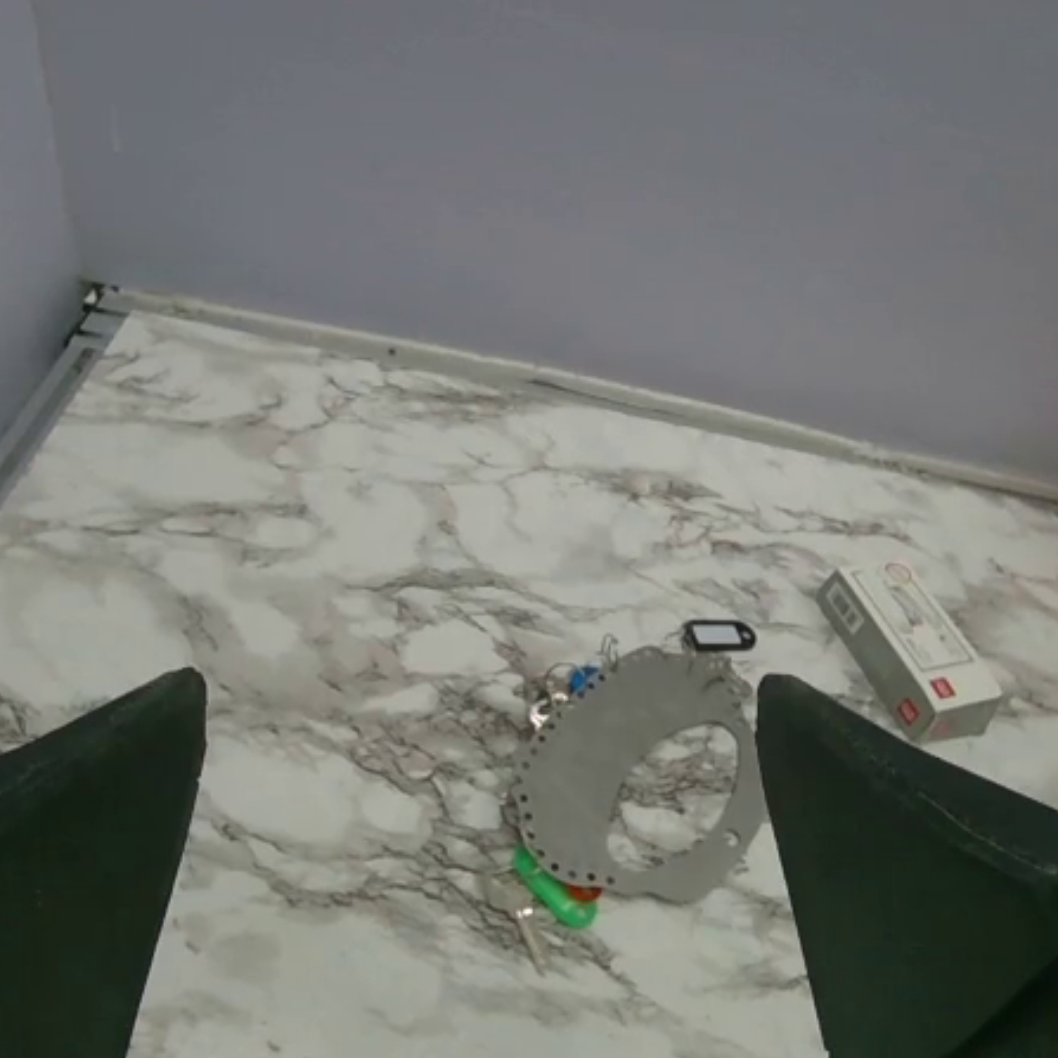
> Could you tell me the width of the white box @ x=936, y=687?
0.063 meters
> Let me know the length of the white box @ x=936, y=687.
0.119 meters
> What depth would a depth sensor at the camera report for the white box @ x=936, y=687?
0.527 meters
